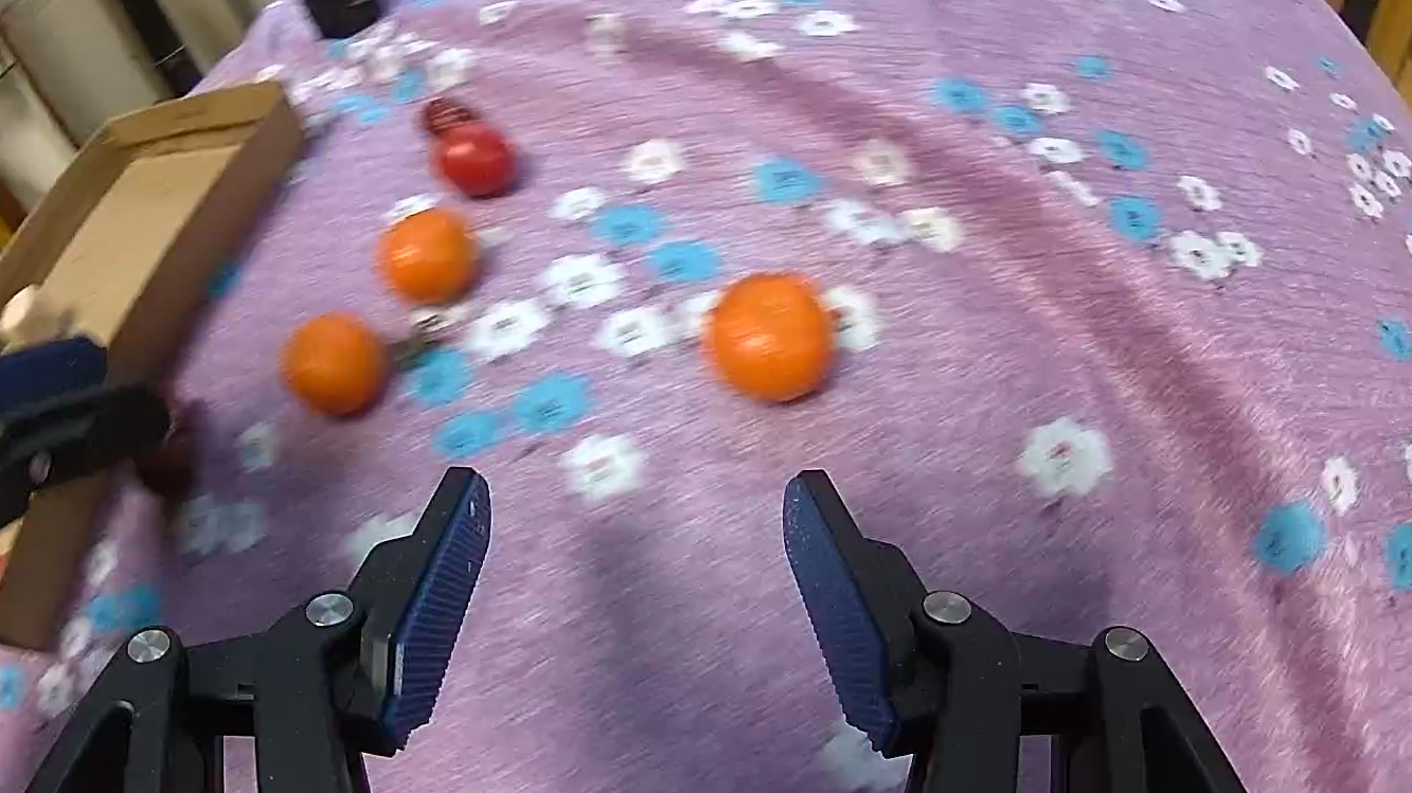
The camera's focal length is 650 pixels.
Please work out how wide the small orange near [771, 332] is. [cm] Best guess: 3.3 centimeters.
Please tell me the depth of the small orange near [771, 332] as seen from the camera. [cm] That's 15.7 centimeters.
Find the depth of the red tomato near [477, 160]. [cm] 23.4 centimeters.
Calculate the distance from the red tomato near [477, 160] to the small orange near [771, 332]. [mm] 135 millimeters
